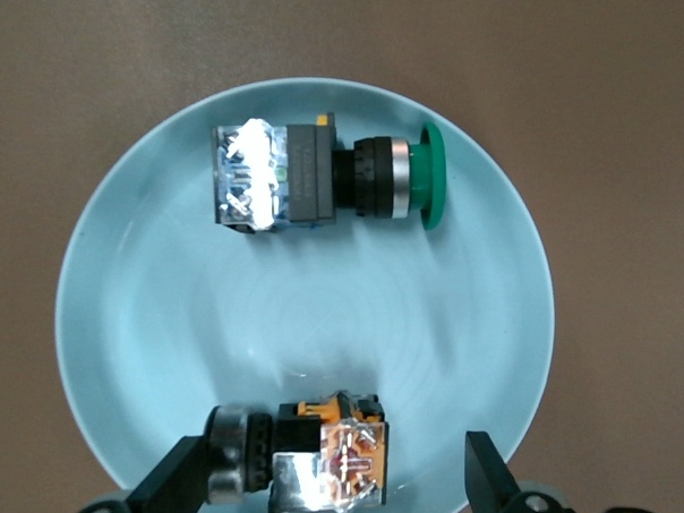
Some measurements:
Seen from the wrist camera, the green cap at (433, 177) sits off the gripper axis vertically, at 0.097m up.
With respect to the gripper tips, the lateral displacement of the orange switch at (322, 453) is 0.005m left.
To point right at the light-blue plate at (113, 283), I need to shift 0.087m left and 0.059m up.
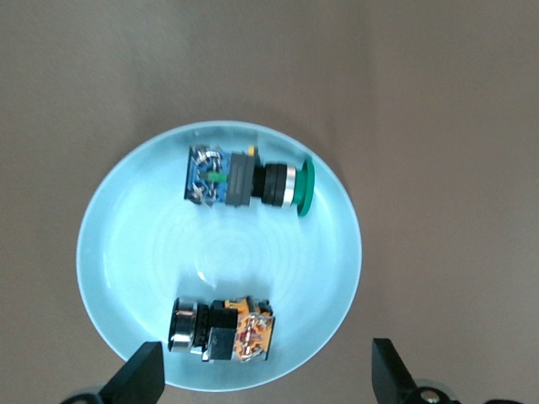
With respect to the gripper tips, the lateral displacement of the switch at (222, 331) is 0.034m left.
